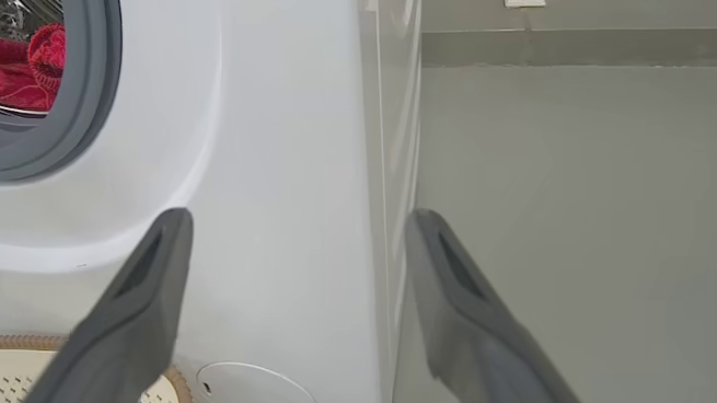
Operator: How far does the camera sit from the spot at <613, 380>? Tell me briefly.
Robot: The spot at <613, 380> appears at a camera distance of 523 mm.
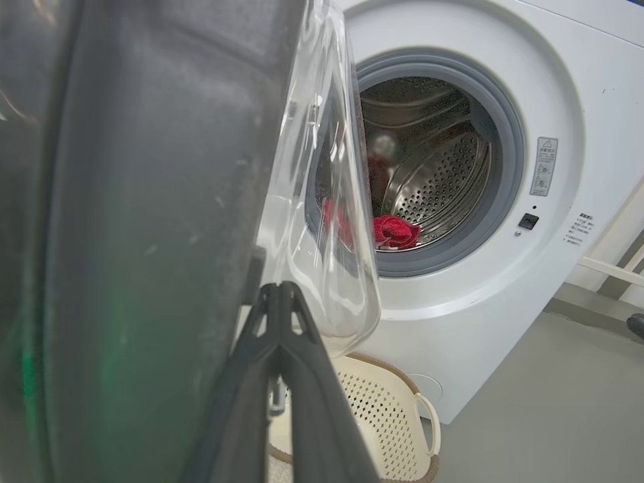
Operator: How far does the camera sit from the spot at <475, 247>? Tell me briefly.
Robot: The spot at <475, 247> appears at a camera distance of 514 mm.
